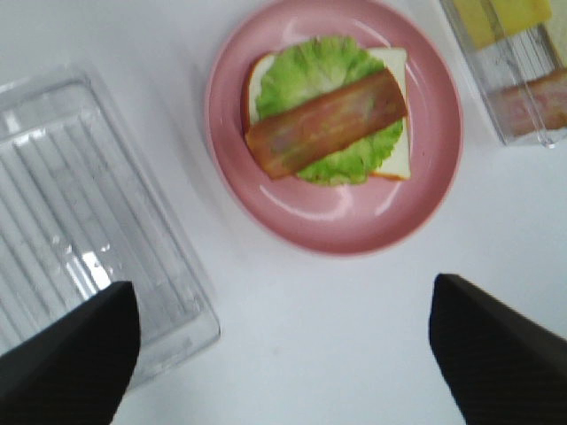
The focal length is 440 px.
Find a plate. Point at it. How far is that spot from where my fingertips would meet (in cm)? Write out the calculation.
Where the fingertips would meet: pixel (281, 307), depth ≈ 12.1 cm
Plate: pixel (365, 217), depth ≈ 35.6 cm
Ahead = object depth - fingertip depth = 35.6 - 12.1 = 23.5 cm
Right of the fingertips ≈ 6.8 cm
Down from the fingertips ≈ -1.2 cm
Straight-line distance = √(ahead² + right² + down²) = √(23.5² + 6.8² + (-1.2)²) = 24.5 cm
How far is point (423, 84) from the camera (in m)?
0.36
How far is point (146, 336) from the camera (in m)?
0.31
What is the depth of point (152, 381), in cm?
31.1
